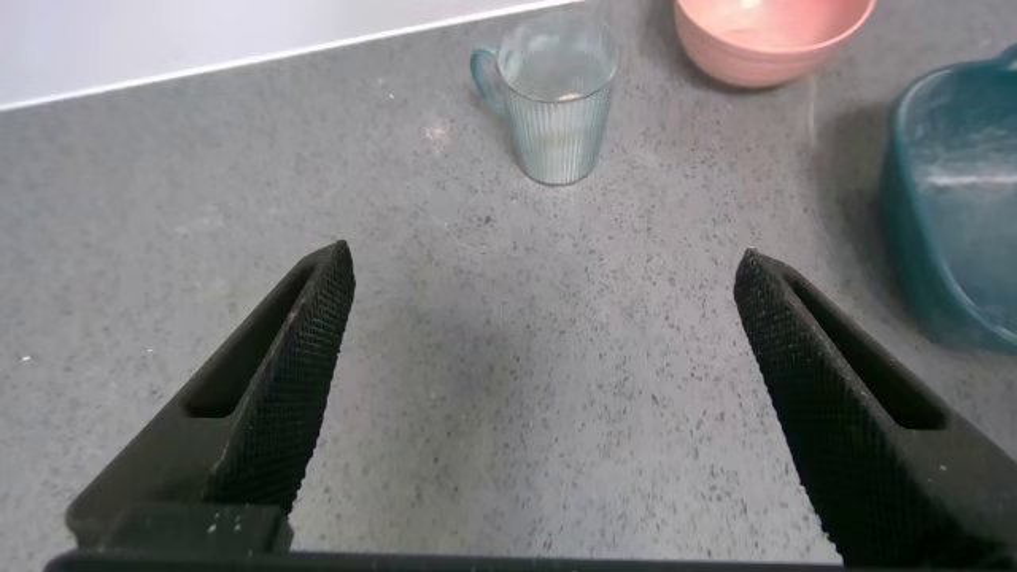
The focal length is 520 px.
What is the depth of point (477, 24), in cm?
51.6
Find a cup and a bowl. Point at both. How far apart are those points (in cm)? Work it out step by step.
Cup: at (545, 78), depth ≈ 38.0 cm
Bowl: at (947, 185), depth ≈ 38.7 cm
Offset in the image plane ≈ 31.7 cm
Depth offset = 38.7 - 38.0 = 0.7 cm
Total distance = √(offset in the image plane² + depth offset²) = √(31.7² + 0.7²) = 31.7 cm
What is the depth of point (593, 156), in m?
0.404
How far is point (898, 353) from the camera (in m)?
0.347
